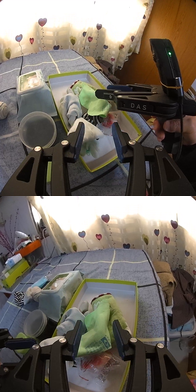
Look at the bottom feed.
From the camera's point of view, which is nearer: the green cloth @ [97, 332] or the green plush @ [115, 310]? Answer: In this photo, of the green cloth @ [97, 332] and the green plush @ [115, 310], the one closer to the camera is the green cloth.
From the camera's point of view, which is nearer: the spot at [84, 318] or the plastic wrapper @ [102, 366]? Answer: In this photo, of the spot at [84, 318] and the plastic wrapper @ [102, 366], the one closer to the camera is the plastic wrapper @ [102, 366].
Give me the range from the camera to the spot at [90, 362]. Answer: Measured from the camera, the spot at [90, 362] is 11.4 centimeters away.
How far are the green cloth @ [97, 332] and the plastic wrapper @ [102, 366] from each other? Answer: The 3D distance between the green cloth @ [97, 332] and the plastic wrapper @ [102, 366] comes to 5.9 centimeters.
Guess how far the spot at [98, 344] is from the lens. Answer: The estimated depth of the spot at [98, 344] from the camera is 12.1 centimeters.
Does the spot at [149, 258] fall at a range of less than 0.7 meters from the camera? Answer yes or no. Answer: Yes
